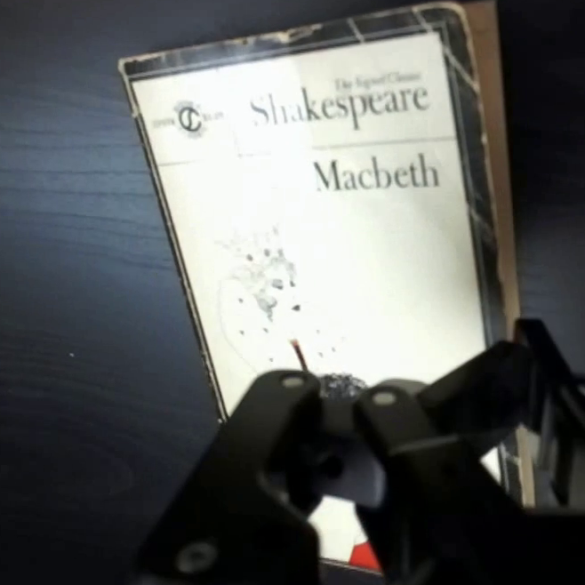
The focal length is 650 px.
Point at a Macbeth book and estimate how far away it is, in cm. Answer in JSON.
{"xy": [324, 126], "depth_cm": 19.3}
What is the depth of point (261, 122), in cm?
19.8
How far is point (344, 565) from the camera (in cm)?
10.3
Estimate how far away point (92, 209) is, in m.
0.22
